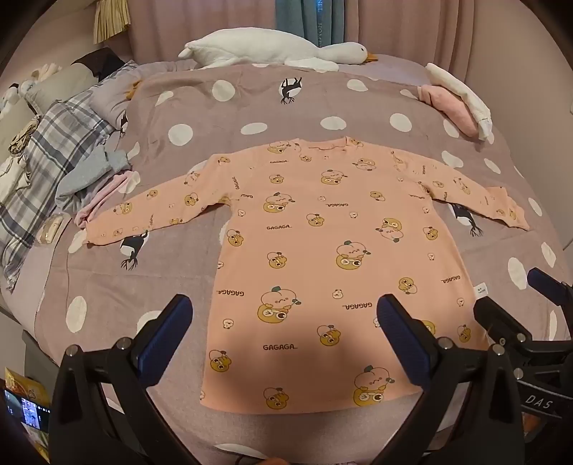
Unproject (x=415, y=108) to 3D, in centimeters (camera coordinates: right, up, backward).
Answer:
(38.7, 37.9, -49.7)

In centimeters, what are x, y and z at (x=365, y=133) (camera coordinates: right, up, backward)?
(19.0, 24.6, -47.5)

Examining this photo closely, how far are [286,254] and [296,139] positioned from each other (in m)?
0.288

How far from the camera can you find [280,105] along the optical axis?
53.6cm

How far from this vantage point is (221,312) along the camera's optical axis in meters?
0.242

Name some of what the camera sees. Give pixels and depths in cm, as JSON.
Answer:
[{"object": "dotted bedspread", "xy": [215, 118], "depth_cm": 51.8}]

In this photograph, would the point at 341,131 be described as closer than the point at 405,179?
No

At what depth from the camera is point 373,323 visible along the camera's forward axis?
0.741 feet

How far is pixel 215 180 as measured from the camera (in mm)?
385

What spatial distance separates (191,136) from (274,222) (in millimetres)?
374

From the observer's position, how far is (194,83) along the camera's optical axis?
48.5 cm

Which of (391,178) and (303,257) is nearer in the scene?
(303,257)

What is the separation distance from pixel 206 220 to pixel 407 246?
0.308 m

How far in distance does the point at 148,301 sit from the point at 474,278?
0.479 meters

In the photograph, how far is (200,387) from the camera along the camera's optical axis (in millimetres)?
186

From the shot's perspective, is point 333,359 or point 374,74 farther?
point 374,74

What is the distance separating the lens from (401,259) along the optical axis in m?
0.273

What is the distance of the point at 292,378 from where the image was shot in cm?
19.5
